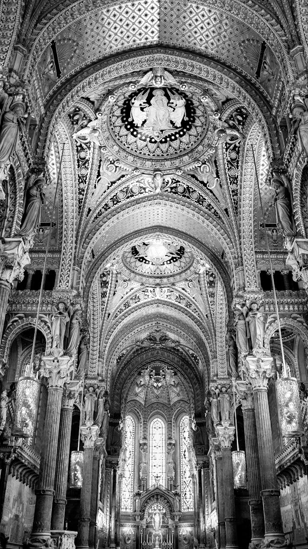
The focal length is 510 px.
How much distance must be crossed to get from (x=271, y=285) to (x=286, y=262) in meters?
7.12

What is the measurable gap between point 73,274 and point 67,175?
329cm

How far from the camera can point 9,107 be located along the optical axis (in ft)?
31.5

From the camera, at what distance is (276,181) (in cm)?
1088

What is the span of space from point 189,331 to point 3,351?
15.3m

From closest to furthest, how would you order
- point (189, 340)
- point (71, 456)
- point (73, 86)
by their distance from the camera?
1. point (73, 86)
2. point (71, 456)
3. point (189, 340)

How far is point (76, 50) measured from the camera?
1281 cm

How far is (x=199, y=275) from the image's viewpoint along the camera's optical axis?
2438 cm

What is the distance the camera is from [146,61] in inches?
542

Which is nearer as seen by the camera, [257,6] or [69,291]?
[257,6]

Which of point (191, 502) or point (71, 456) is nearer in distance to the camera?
point (71, 456)

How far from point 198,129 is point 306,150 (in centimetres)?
840

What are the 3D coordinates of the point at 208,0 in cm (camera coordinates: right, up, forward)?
(128, 637, 1193)

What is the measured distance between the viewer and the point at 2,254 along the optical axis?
32.4 feet

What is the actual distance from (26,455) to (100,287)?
8.88 metres

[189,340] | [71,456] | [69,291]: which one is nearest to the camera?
[69,291]

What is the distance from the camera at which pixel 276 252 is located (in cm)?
1788

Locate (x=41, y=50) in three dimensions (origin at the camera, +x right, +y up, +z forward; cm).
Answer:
(-243, 482, 1105)

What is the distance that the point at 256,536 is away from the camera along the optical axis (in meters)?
14.3

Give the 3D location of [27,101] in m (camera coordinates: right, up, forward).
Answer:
(-2.48, 3.40, 10.08)

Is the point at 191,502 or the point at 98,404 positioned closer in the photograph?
the point at 98,404

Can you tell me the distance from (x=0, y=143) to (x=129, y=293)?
56.8ft

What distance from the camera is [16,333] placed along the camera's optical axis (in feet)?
53.4
